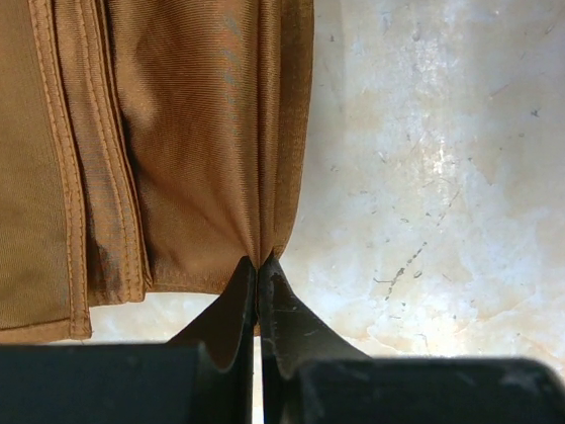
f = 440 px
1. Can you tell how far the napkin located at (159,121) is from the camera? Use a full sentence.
The z-distance from the camera to the napkin located at (159,121) is 16.2 cm.
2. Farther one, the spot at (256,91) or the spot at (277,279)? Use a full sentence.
Of the pair the spot at (256,91) and the spot at (277,279), the one farther out is the spot at (256,91).
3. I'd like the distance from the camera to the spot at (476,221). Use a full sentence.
From the lens, the spot at (476,221) is about 18.6 cm away.
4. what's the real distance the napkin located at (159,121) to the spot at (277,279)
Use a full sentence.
Going straight from the napkin located at (159,121) to the spot at (277,279) covers 8.0 cm.
